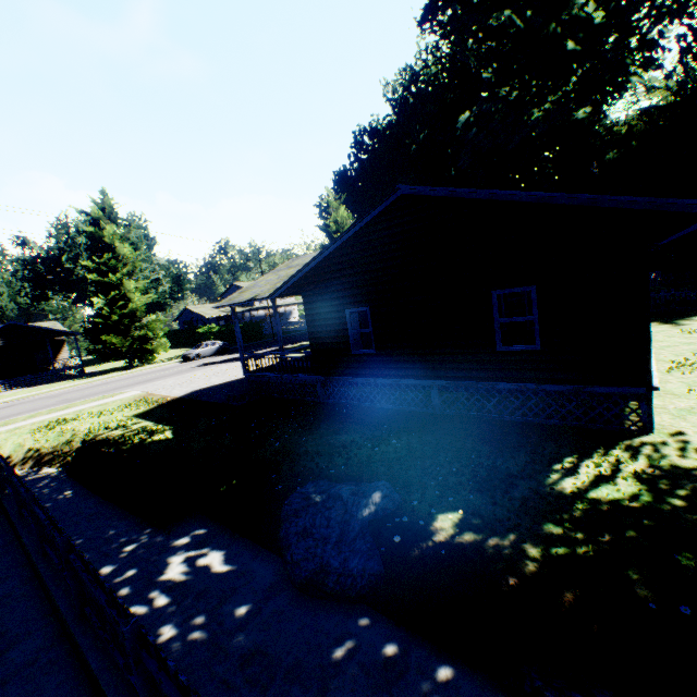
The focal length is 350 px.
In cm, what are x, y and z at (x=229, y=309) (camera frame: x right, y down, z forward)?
(-2100, -681, 6138)

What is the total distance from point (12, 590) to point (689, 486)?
13.0 meters

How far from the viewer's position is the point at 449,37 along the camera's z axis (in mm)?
46844

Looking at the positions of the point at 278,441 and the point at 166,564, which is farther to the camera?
the point at 278,441

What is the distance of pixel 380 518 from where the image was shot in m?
6.20

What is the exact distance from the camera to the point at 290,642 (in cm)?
521

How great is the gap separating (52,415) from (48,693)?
59.4 feet

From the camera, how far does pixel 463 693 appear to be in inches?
167

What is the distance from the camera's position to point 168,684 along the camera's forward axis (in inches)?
109

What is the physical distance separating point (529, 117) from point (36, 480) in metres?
20.5

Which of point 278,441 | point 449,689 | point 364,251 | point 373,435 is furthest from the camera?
point 364,251

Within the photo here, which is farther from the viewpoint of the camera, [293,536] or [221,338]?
[221,338]

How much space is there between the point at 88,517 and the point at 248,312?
50532 millimetres

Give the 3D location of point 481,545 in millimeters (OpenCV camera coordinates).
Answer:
(2004, 2953, 5234)

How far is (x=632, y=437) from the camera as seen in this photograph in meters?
7.70

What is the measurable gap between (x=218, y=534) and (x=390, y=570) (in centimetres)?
453

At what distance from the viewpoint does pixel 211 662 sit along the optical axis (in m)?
5.08

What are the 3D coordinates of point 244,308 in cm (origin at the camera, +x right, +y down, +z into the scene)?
(-1886, -721, 6319)

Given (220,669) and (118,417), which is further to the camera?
(118,417)

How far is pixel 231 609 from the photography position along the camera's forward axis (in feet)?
19.5

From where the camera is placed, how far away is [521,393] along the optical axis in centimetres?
927

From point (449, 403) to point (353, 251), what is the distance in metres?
5.80

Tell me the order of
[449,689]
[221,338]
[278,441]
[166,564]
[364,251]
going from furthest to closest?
[221,338], [364,251], [278,441], [166,564], [449,689]
